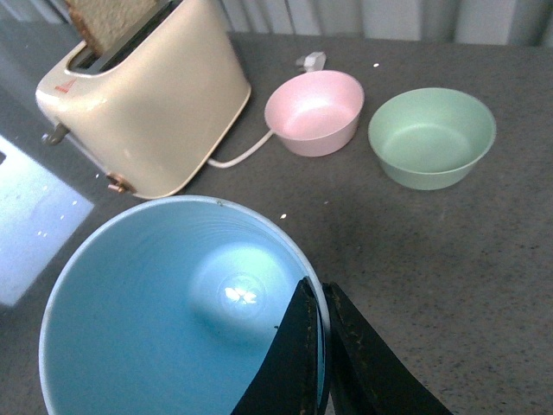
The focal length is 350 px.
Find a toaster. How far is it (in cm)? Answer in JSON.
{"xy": [147, 108], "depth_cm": 35.6}
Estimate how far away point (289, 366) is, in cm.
6.6
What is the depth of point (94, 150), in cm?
36.7
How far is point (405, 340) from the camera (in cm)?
29.3
